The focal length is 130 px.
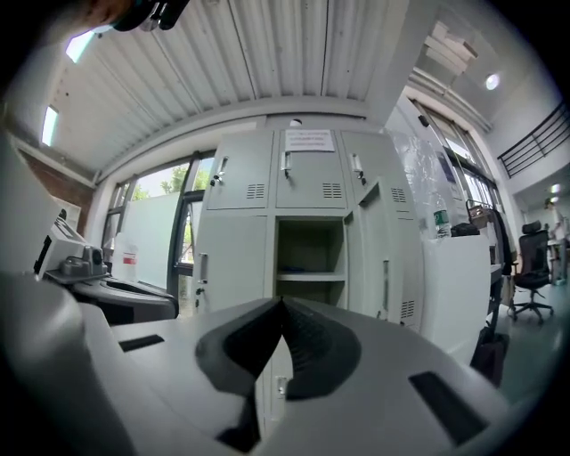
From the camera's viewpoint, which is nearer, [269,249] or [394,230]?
[394,230]

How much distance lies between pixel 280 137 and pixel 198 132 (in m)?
1.458

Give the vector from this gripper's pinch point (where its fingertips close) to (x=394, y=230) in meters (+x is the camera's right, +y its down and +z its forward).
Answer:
(0.193, -0.052, 0.085)

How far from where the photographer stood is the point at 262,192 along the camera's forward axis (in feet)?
1.632

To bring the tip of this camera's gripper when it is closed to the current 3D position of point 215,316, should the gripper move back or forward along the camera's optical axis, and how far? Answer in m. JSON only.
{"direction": "back", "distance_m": 0.047}

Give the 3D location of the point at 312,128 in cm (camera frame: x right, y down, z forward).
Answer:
(13.5, -49.1, 55.6)

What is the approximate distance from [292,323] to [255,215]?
1.380 ft

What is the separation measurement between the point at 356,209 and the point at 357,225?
0.143 feet

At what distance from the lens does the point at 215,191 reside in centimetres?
52.1

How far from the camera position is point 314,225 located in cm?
61.8

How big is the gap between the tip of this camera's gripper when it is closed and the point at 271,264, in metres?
0.335

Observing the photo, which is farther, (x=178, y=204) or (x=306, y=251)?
(x=178, y=204)

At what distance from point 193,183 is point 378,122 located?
2.318 m

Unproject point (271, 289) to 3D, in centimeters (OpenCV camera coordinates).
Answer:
(-4.3, 19.2, 41.5)

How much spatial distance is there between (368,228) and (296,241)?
558 mm

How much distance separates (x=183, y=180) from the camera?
1427 mm

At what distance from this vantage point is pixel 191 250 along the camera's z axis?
1371mm

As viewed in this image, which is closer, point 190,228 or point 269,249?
point 269,249

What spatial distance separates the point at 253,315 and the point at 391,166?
0.721 metres

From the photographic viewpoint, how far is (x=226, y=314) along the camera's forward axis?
2.55 inches

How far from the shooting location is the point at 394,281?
17.4 cm

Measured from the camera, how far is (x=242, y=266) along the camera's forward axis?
0.436 meters

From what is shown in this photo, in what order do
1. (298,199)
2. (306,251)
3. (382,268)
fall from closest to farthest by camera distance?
(382,268), (298,199), (306,251)

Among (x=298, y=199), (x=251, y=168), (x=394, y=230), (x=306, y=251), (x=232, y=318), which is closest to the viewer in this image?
(x=232, y=318)

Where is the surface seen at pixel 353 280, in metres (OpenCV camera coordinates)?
(0.215, 0.160, 0.379)

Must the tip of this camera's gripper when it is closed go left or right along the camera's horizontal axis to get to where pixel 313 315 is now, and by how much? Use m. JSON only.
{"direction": "right", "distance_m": 0.026}

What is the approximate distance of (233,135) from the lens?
1.944 feet
